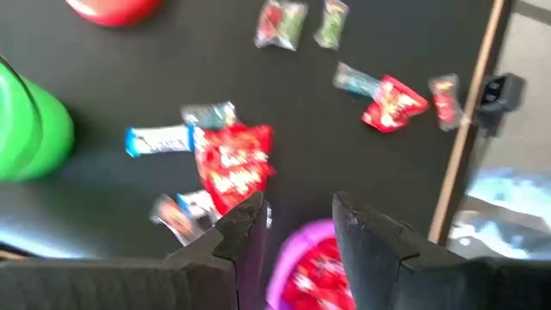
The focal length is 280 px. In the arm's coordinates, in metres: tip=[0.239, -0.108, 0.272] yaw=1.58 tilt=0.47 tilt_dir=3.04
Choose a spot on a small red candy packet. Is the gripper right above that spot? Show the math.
Small red candy packet: pixel (399, 103)
Spot straight below the gripper: (274, 195)
Error right in the image ≈ 0.174 m
Error up in the image ≈ 0.126 m
Image right, in the arm's axes = (cos(yaw), sin(yaw)) = (cos(1.58), sin(1.58)) = (-0.009, 1.000)
Image up, in the arm's axes = (-sin(yaw), cos(yaw)) = (-1.000, -0.009)
Move = error right × image right + error up × image up = 0.174 × (-0.009, 1.000) + 0.126 × (-1.000, -0.009) = (-0.128, 0.173) m
Target = tip + move = (0.239, -0.108) + (-0.128, 0.173) = (0.111, 0.065) m
Distance to move = √((-0.128)² + 0.173²) = 0.215 m
Lined up (within 0.02 m)? 0.215 ≥ 0.02, so no
